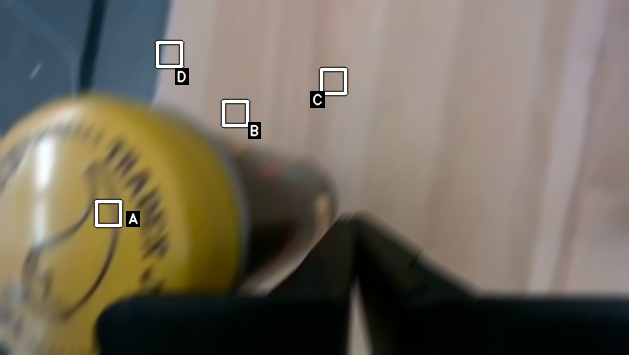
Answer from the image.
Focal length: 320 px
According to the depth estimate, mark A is 2 inches from the camera.
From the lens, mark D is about 7 inches away.
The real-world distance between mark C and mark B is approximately 2 inches.
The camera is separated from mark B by 6 inches.
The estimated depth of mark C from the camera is 6 inches.
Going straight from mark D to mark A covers 6 inches.
